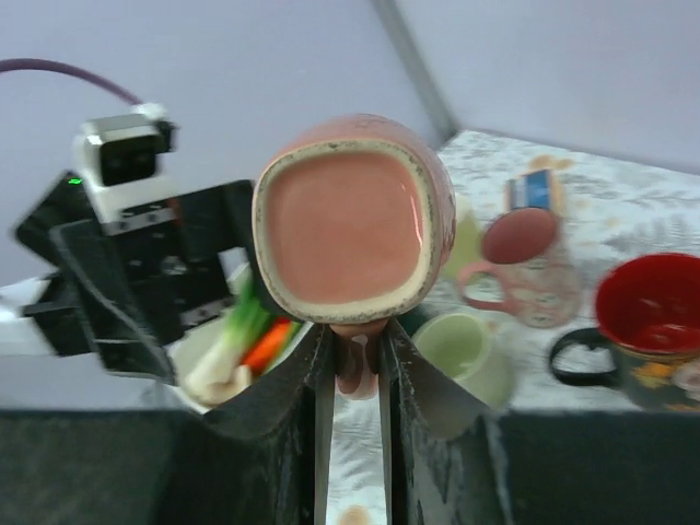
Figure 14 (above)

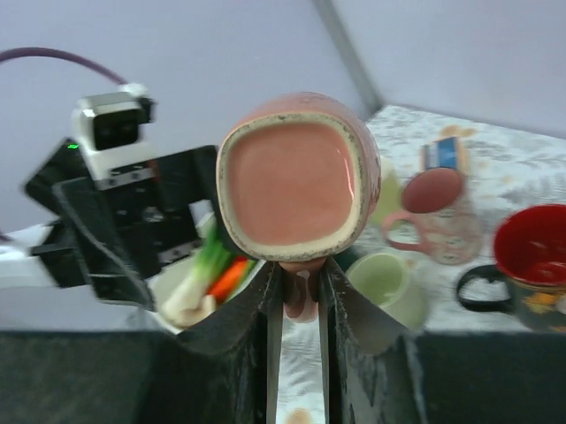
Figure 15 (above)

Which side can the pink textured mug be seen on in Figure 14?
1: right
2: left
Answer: 1
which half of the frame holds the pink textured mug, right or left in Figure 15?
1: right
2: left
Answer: 1
